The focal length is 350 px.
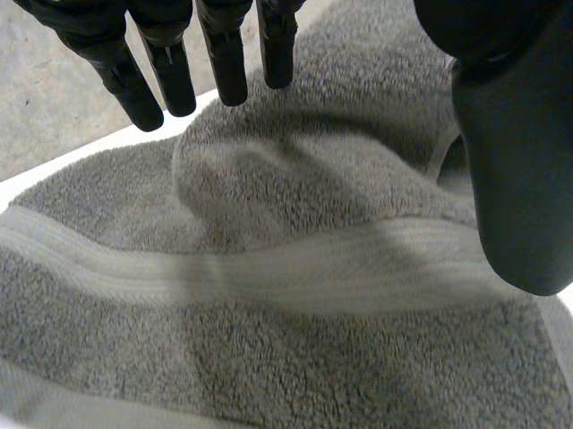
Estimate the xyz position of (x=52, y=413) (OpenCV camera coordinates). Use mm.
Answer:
(-106, 88, 157)

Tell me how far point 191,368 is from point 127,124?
0.629 meters

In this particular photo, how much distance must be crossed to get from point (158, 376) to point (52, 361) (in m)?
0.061

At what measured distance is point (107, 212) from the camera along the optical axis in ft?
0.788

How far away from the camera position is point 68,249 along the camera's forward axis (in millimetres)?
215

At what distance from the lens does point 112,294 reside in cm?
19.9

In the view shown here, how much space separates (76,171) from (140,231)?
7.4cm

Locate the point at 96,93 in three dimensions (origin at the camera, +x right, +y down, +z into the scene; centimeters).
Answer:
(-34.3, -22.4, 62.6)

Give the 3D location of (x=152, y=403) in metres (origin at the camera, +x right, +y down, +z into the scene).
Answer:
(-0.057, 0.079, 0.148)

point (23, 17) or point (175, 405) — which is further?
point (23, 17)

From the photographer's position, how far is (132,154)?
280 mm

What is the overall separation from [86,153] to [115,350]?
571mm

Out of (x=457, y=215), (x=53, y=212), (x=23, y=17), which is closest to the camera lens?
(x=457, y=215)

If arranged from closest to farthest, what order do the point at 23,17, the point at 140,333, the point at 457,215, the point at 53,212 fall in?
the point at 457,215 → the point at 140,333 → the point at 53,212 → the point at 23,17

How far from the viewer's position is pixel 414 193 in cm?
14.8

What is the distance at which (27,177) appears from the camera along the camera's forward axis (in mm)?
601

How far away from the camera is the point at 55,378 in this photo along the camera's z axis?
16.7 cm

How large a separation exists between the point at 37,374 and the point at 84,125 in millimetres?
586

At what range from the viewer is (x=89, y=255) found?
0.216 meters

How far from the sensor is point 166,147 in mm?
290

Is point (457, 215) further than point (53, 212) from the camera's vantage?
No

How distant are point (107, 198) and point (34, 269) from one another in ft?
0.215
